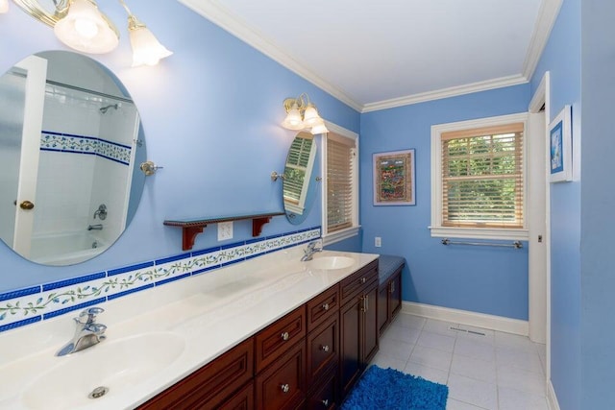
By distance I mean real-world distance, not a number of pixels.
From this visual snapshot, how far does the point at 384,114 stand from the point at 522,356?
268 centimetres

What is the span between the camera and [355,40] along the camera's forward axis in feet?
6.97

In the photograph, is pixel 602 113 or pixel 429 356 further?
pixel 429 356

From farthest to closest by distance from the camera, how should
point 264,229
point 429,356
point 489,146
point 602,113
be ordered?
point 489,146, point 429,356, point 264,229, point 602,113

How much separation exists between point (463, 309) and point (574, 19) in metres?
2.63

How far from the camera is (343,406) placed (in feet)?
6.29

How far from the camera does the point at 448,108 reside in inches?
124

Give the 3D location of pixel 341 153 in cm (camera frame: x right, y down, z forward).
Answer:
(37, -57, 328)

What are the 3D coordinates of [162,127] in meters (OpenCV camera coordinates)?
(-0.71, -0.38, 1.46)

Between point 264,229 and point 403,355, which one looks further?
point 403,355

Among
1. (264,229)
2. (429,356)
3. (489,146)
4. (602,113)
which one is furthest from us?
(489,146)

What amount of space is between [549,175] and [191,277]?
2.35 m

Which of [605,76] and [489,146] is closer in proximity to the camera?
[605,76]

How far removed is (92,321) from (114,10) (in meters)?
1.24

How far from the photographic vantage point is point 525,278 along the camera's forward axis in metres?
2.84

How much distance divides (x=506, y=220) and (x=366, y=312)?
177 cm

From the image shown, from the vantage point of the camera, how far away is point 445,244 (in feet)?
10.5

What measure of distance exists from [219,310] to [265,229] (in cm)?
84

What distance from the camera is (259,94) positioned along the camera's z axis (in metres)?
2.08

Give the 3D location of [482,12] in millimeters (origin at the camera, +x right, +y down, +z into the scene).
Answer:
(1076, -1179, 1837)

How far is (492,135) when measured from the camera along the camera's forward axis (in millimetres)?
2967

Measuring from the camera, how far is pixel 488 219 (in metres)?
3.02

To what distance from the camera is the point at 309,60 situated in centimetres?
241
